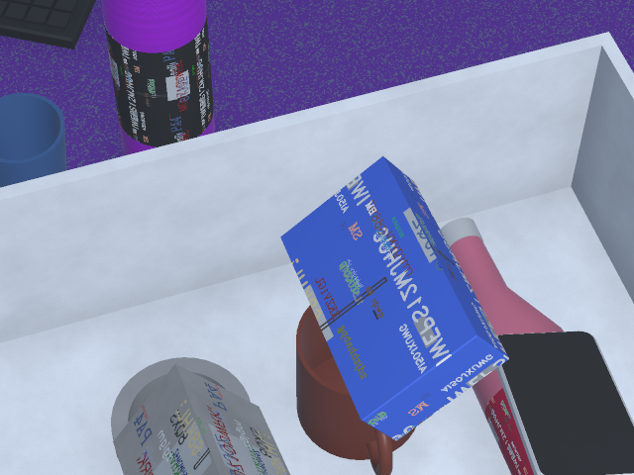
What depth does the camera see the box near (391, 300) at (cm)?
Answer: Maybe 104.8 cm.
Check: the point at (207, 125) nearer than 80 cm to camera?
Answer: nope
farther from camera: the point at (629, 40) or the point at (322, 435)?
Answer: The point at (629, 40) is the more distant one.
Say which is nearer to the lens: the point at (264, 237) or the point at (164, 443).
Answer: The point at (164, 443) is nearer.
